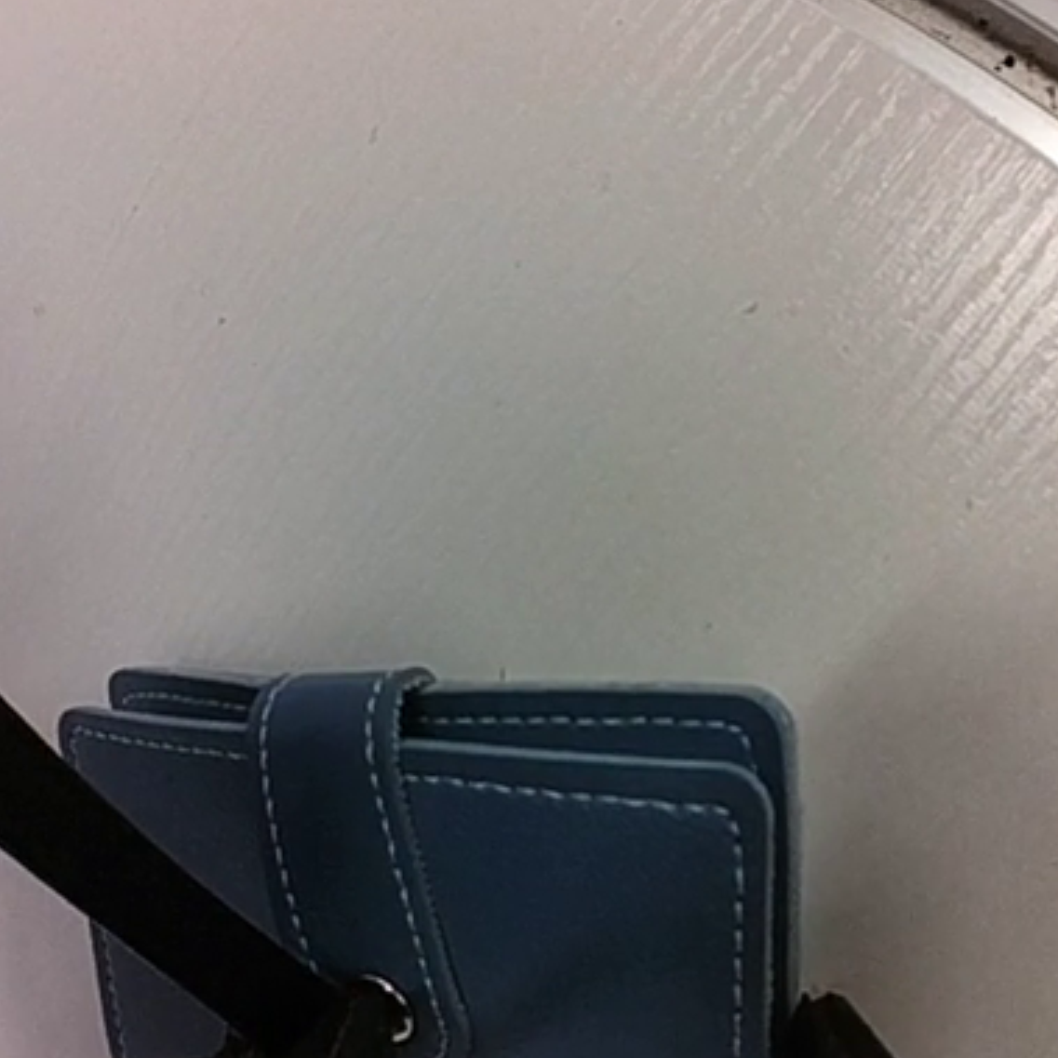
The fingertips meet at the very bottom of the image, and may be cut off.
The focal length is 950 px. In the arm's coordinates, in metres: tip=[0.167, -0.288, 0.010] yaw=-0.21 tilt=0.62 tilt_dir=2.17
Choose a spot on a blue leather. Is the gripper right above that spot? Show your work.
Blue leather: at (554, 861)
Where the gripper would land: (585, 1051)
Gap right in the image ≈ -0.001 m
Gap up in the image ≈ 0.023 m
Image right, in the arm's axes = (cos(yaw), sin(yaw)) = (cos(-0.21), sin(-0.21)) = (0.978, -0.208)
Image up, in the arm's axes = (-sin(yaw), cos(yaw)) = (0.208, 0.978)
Move = gap right × image right + gap up × image up = -0.001 × (0.978, -0.208) + 0.023 × (0.208, 0.978) = (0.004, 0.023) m
Goal = tip + move = (0.167, -0.288) + (0.004, 0.023) = (0.171, -0.265) m
Distance to move = √(0.004² + 0.023²) = 0.023 m
Lined up (within 0.02 m)? 0.023 ≥ 0.02, so no
